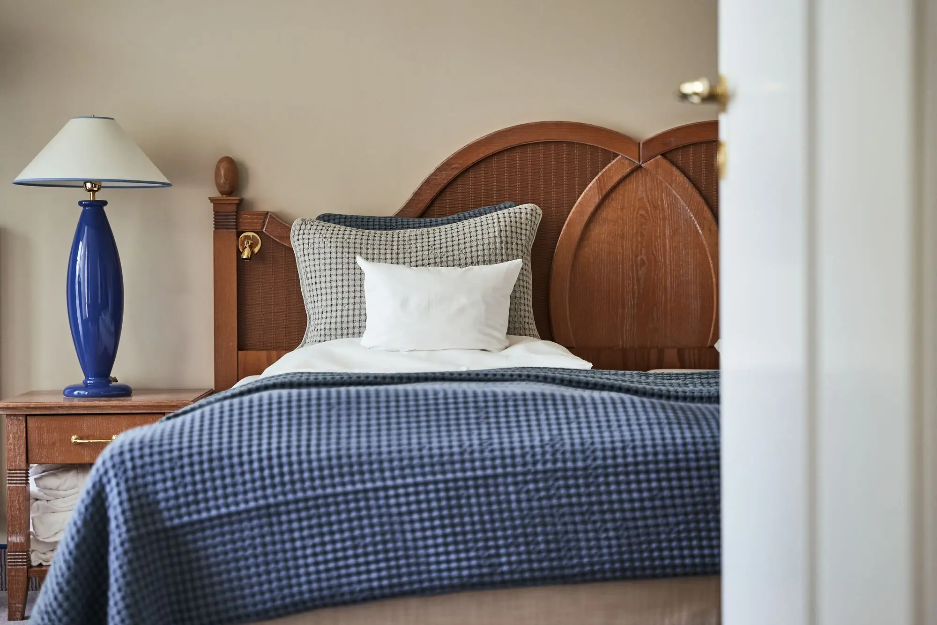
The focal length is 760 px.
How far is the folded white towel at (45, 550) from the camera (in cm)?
215.2
